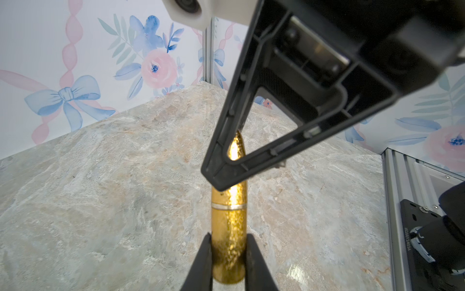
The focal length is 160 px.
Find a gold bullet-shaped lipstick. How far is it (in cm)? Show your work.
Location: (230, 200)
Opposite edges: (211, 232), (246, 232)
Size in the image = 246 − 211 = 35 px
True size ≈ 1.7 cm
Depth = focal length × true size ÷ size in the image = 160 × 1.7 ÷ 35 = 7.8 cm
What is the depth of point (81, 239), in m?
0.25
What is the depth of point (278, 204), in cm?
33.3
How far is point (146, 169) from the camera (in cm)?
36.0
